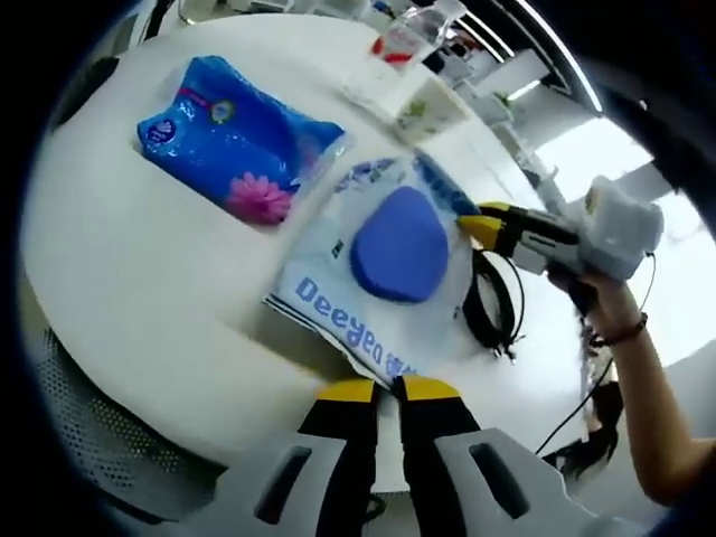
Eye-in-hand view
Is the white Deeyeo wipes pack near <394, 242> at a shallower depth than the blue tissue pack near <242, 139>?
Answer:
No.
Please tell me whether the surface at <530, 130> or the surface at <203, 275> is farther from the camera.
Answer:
I'd go with the surface at <530, 130>.
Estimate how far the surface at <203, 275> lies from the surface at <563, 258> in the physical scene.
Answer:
I get 25.1 centimetres.
